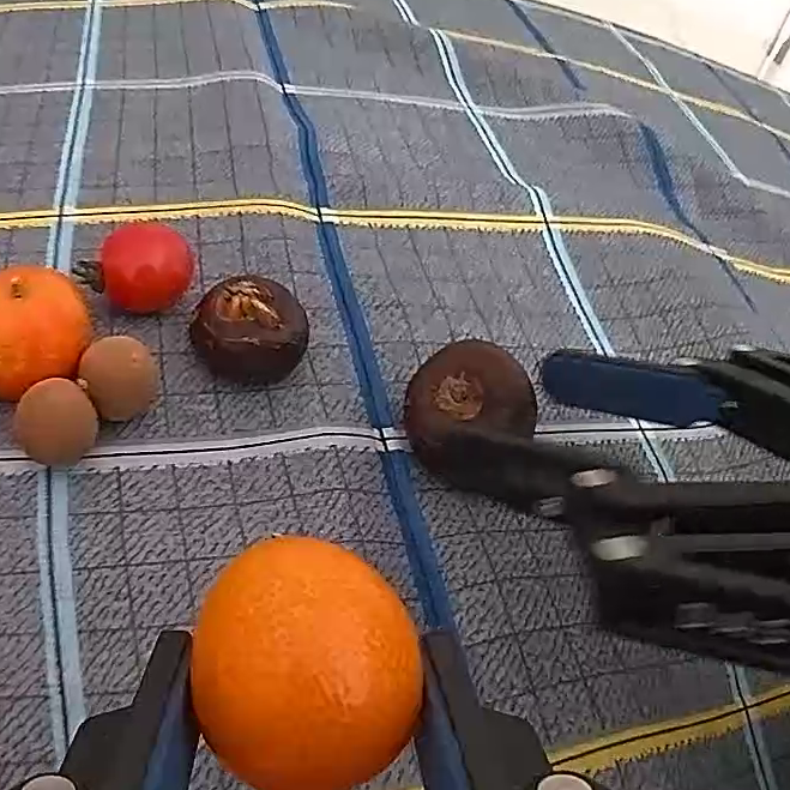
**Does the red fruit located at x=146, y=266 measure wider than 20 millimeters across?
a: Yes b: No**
a

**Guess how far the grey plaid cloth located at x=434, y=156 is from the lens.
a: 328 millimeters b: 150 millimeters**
a

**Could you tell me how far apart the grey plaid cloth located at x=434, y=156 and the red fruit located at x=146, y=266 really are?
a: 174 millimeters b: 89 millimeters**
a

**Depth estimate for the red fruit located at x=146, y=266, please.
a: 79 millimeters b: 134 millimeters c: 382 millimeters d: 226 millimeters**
d

